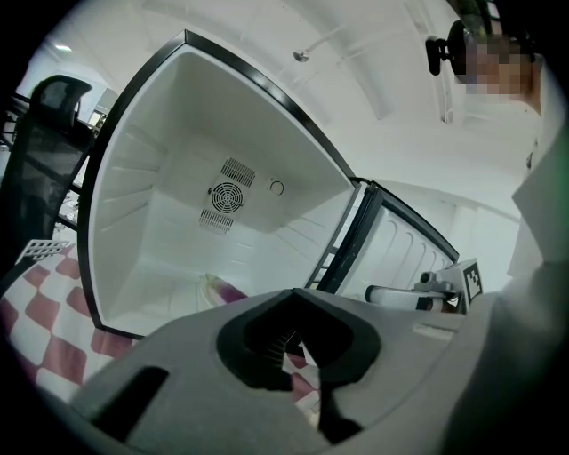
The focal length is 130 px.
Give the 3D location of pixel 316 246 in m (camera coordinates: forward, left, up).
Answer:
(0.311, -0.069, -0.047)

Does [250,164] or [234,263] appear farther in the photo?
[234,263]

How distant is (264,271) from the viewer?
1.399 feet

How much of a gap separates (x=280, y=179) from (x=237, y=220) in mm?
186

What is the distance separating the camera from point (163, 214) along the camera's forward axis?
0.269 metres

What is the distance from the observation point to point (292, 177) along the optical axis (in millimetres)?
376

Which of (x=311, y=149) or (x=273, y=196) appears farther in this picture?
(x=273, y=196)

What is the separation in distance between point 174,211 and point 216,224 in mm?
117

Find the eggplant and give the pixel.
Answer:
[223, 289]

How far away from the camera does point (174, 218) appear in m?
0.288

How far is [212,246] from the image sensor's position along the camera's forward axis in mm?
366

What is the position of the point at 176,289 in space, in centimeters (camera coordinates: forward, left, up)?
(26.4, 27.8, -15.9)

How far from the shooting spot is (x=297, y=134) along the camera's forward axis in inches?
7.69

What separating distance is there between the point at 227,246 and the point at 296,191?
0.279 meters

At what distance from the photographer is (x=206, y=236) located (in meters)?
0.350

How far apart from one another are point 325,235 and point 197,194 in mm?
335

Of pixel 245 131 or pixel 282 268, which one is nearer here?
pixel 245 131

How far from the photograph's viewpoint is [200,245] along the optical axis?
0.347 metres
